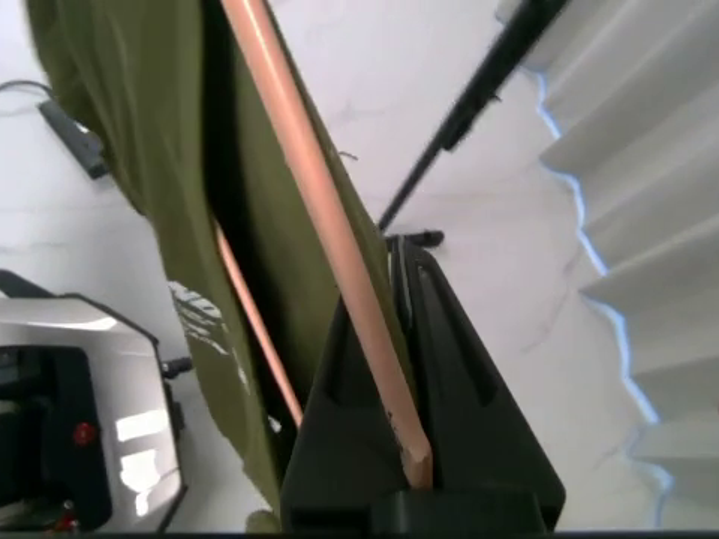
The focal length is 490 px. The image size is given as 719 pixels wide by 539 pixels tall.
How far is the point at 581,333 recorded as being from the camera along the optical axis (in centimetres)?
126.7

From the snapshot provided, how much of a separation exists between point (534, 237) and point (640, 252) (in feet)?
0.843

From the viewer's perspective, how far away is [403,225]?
1.253 metres

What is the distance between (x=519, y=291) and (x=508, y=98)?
620 mm

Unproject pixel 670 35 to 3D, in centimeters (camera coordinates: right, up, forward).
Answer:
(66.7, 50.4, 104.3)

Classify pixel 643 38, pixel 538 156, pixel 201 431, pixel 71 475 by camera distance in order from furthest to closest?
pixel 538 156 > pixel 643 38 > pixel 201 431 > pixel 71 475

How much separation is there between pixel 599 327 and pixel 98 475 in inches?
46.72

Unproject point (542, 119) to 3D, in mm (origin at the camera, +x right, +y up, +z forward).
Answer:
(557, 458, 1480)

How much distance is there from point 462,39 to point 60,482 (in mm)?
1525

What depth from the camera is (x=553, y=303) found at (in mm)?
1277

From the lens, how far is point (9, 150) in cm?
102.1

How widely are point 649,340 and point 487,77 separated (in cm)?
89.4

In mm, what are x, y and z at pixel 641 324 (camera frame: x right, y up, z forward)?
(712, -138, 1230)

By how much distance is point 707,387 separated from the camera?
3.479 ft

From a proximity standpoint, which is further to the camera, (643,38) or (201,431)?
(643,38)

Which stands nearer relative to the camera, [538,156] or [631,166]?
[631,166]

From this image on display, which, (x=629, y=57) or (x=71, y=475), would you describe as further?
(x=629, y=57)

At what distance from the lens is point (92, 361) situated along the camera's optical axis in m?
0.740

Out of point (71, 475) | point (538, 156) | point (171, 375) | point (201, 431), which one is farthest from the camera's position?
point (538, 156)

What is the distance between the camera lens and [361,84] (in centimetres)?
136.7

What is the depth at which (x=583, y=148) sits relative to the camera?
1325 millimetres

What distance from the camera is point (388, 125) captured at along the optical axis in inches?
52.93

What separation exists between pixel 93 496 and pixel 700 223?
1264mm
